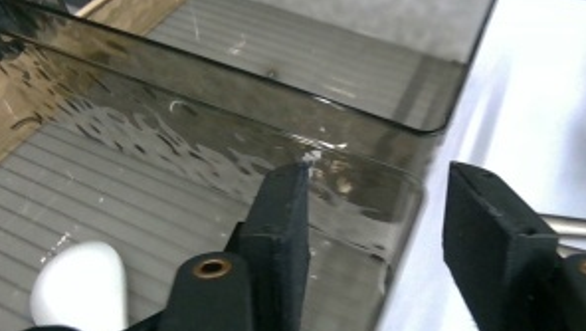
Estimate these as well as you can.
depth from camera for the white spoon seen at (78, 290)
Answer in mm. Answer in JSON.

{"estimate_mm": 215}

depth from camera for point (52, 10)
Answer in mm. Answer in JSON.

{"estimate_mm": 245}

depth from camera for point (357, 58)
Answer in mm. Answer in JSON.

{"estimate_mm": 327}

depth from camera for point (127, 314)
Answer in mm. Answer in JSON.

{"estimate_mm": 221}

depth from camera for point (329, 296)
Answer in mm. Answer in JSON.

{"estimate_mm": 216}

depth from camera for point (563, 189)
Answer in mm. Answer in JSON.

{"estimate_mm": 244}

